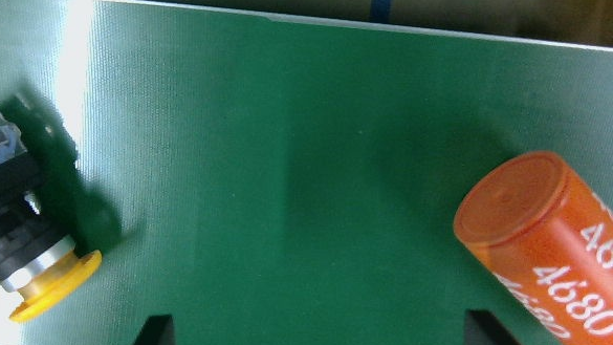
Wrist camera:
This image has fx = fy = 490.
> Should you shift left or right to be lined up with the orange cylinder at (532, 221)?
Right
